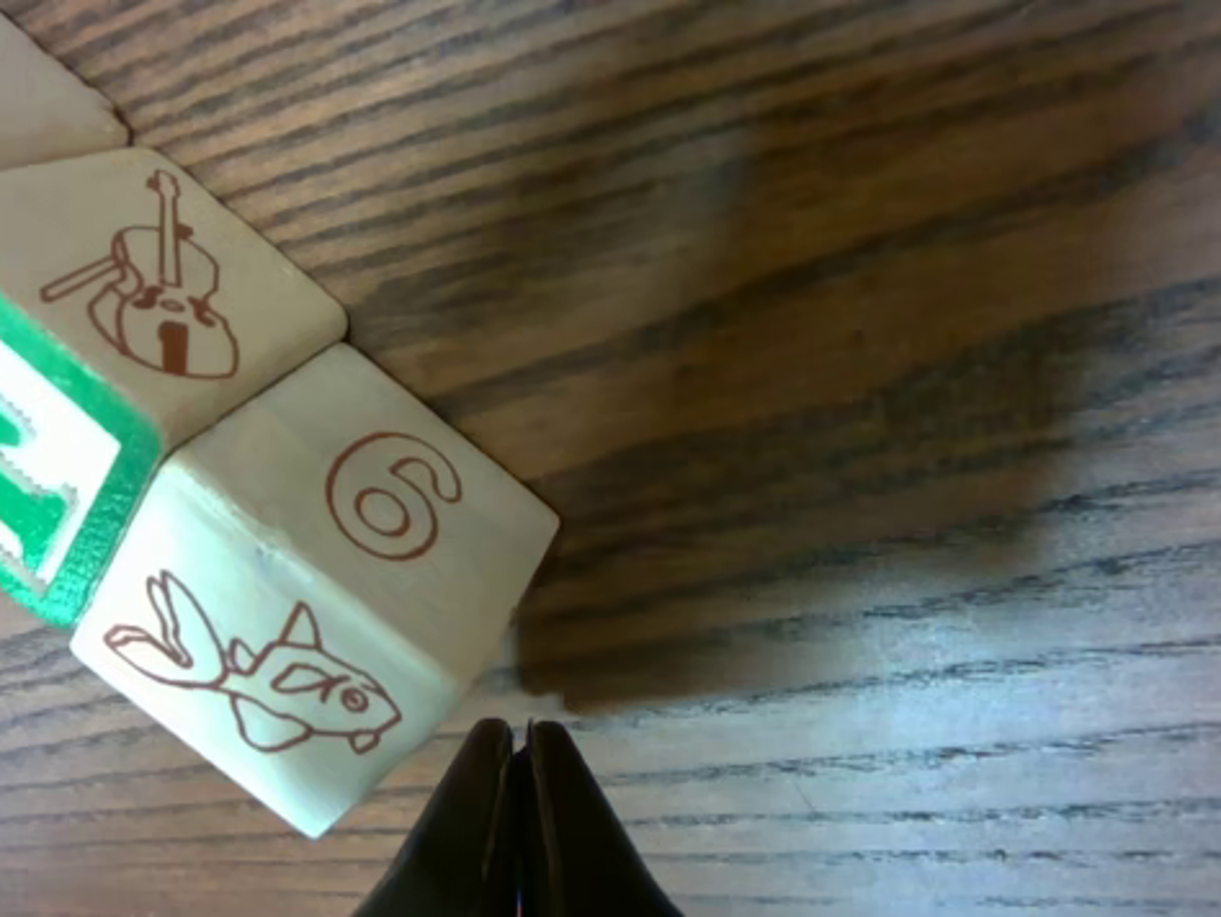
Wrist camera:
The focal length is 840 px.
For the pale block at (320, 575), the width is 2.9 centimetres.
